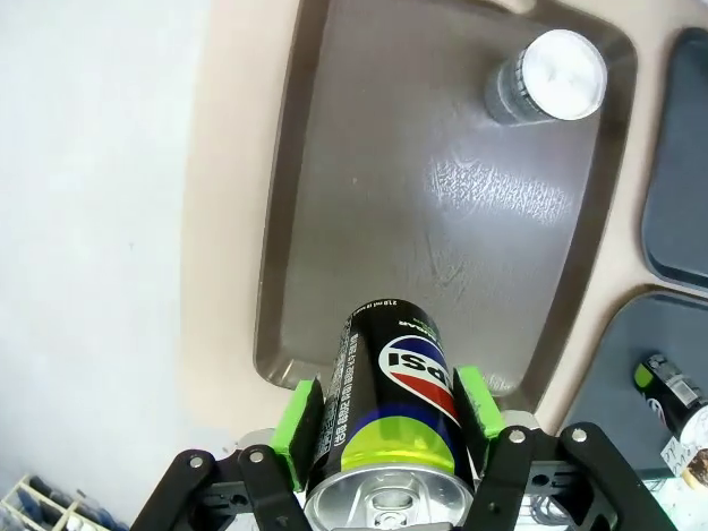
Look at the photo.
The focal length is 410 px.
Depth reading at the surface at x=105, y=426, in inches?
52.1
I'm trying to figure out if the Pepsi can seen at x=395, y=383 or the surface at x=615, y=510 is closer to the camera. Which?
surface at x=615, y=510
How long would a straight line from the surface at x=615, y=510 to the surface at x=241, y=228 be, in inches?
13.8
What's the z-distance of the surface at x=148, y=413 from the camera, in inches?
49.6
How far does the camera sit from the surface at x=218, y=214, in inches?
14.2
